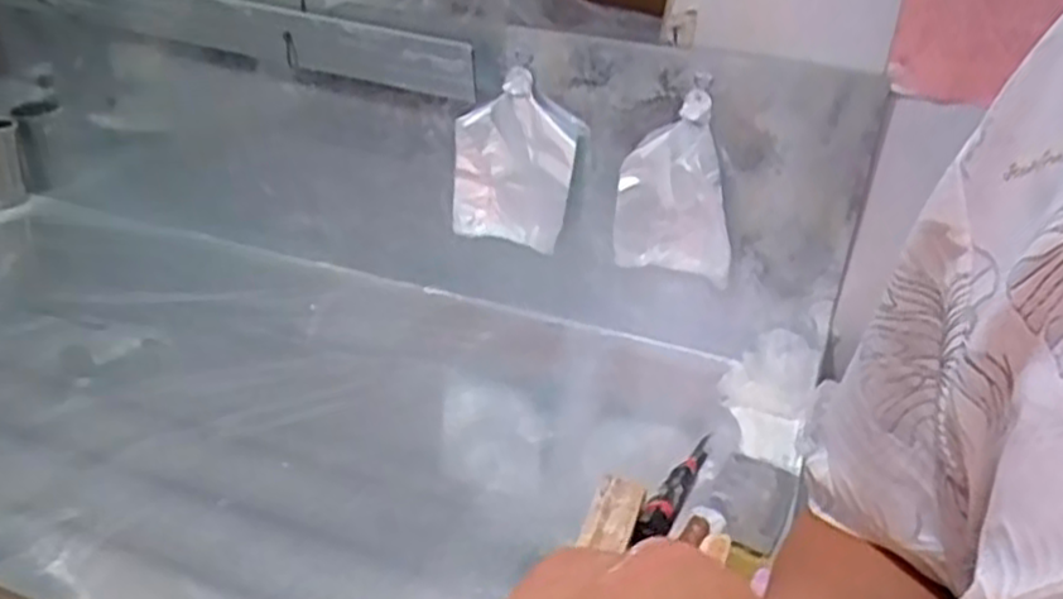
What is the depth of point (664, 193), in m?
1.311
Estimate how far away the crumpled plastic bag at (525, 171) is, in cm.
141.8
